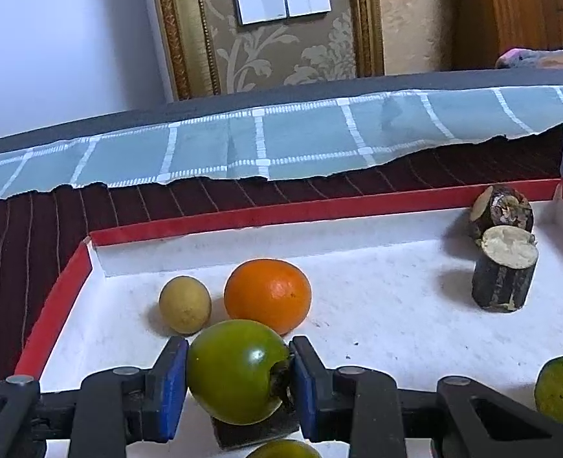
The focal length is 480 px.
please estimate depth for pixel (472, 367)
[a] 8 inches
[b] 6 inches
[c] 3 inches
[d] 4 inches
a
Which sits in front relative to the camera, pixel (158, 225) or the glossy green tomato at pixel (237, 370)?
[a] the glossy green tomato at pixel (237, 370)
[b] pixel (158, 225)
a
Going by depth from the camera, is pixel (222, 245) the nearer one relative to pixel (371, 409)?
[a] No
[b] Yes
a
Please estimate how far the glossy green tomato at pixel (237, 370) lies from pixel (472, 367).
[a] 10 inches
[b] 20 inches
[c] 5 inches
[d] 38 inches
c
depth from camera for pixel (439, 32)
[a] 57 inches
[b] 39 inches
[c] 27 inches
b
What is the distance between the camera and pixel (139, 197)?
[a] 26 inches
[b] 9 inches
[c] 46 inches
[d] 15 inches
d
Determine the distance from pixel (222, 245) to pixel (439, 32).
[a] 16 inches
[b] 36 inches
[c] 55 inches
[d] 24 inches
b
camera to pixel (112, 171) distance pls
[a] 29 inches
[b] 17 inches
b
